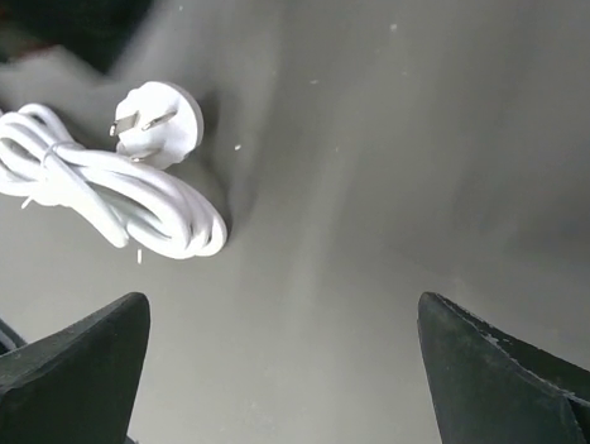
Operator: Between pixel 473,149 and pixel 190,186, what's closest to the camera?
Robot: Pixel 473,149 is closest.
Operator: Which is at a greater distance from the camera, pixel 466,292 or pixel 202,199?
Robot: My answer is pixel 202,199.
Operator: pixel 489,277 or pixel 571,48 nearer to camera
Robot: It looks like pixel 571,48 is nearer.
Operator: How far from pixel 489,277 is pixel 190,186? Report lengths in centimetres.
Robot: I'd say 12.3 centimetres.
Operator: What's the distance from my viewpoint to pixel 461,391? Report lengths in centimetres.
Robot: It's roughly 11.2 centimetres from the lens.
